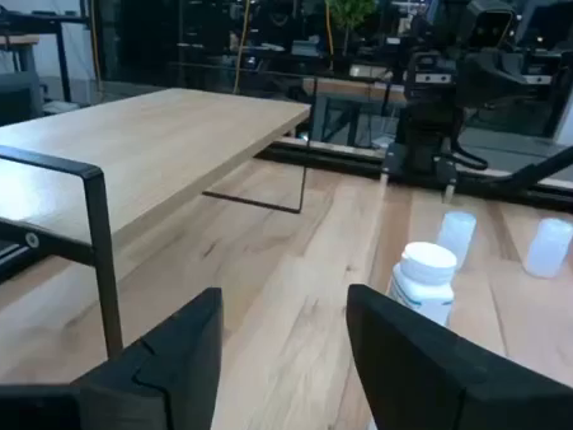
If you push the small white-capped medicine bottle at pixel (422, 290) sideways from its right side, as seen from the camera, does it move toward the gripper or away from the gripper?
Toward the gripper
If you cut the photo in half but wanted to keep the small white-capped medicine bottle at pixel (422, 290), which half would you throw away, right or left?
Left
